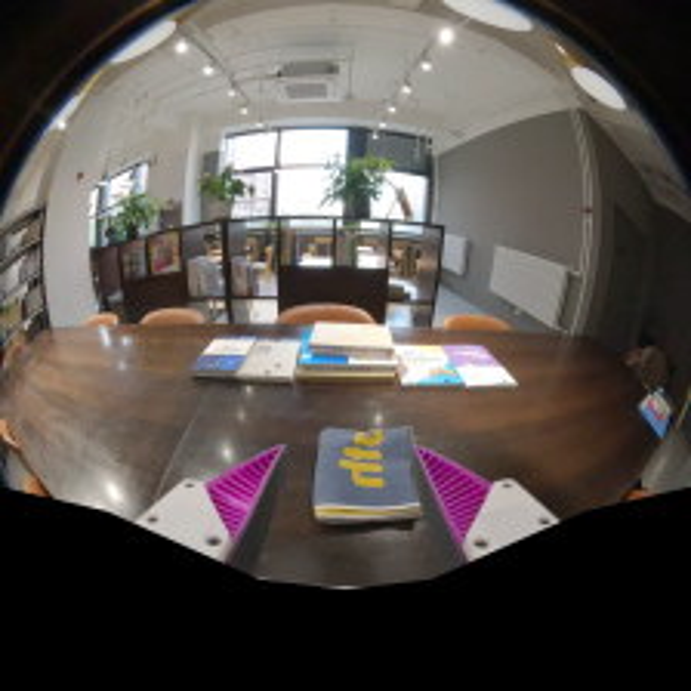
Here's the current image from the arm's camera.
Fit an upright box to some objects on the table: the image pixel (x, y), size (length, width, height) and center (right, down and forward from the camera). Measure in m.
- dark gray book: [359, 476]; [0.168, 0.167, 0.051]; [0.035, 0.218, 0.411] m

